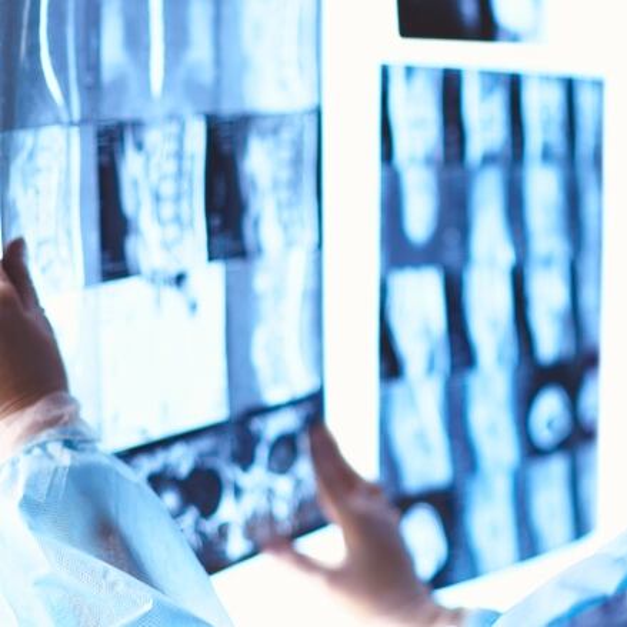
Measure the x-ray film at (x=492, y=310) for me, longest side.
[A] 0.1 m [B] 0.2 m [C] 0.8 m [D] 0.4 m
D

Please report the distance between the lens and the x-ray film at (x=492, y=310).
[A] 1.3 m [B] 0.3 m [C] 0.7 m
A

